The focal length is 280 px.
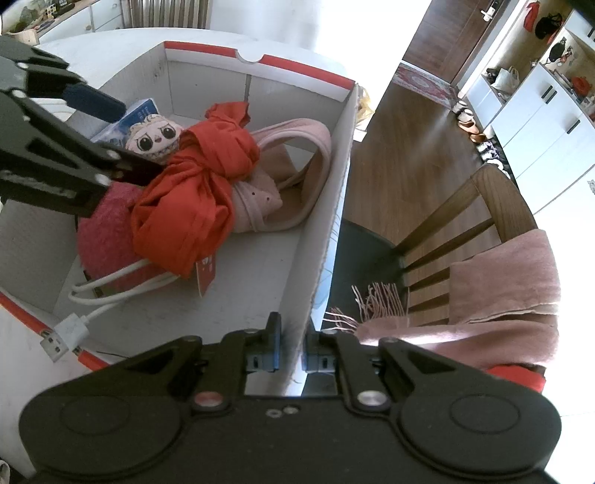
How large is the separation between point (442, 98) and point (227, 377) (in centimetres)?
286.6

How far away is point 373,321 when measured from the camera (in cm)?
56.2

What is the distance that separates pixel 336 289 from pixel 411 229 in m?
0.853

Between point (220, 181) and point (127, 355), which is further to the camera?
point (127, 355)

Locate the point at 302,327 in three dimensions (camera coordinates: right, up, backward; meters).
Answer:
(0.003, -0.031, -0.117)

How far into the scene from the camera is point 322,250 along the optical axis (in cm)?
14.1

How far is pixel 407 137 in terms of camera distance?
1628 millimetres

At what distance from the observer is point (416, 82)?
2.040 meters

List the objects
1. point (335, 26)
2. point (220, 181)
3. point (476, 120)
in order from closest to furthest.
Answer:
point (220, 181)
point (335, 26)
point (476, 120)

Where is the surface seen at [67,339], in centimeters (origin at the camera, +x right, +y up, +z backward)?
(-10.8, -4.0, -9.5)

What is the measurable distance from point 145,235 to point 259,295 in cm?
13.2

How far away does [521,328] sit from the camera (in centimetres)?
29.0

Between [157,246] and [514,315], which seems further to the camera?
[514,315]

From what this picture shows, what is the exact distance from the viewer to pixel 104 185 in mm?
91

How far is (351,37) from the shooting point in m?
0.902

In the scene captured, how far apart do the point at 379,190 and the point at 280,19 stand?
968 mm

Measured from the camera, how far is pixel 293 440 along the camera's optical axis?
45 millimetres

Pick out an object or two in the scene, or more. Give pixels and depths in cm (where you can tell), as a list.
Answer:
- pink scarf (502, 298): 34.7 cm
- pink fuzzy ball (108, 231): 14.7 cm
- knotted red cloth (197, 194): 13.4 cm
- pink slipper (298, 168)
- white USB cable (73, 331)
- wooden chair (465, 223)
